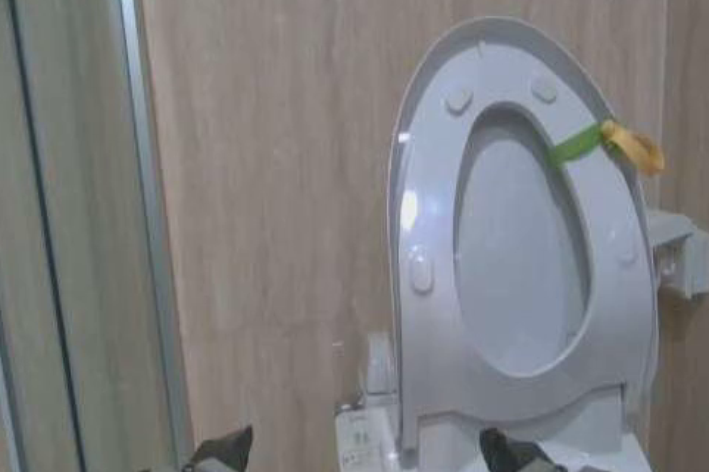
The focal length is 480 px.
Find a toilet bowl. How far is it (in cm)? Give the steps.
Location: (525, 315)
Endpoints: (362, 389), (657, 317)
Apparent span = sqrt((657 - 362)^2 + (389 - 317)^2) = 304 px
Physical span: about 47.2 cm
Depth = focal length * physical span / apparent span = 480 * 47.2 / 304 = 74.5 cm
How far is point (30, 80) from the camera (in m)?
0.679
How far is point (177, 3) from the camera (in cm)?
92.2
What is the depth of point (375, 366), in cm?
86.3
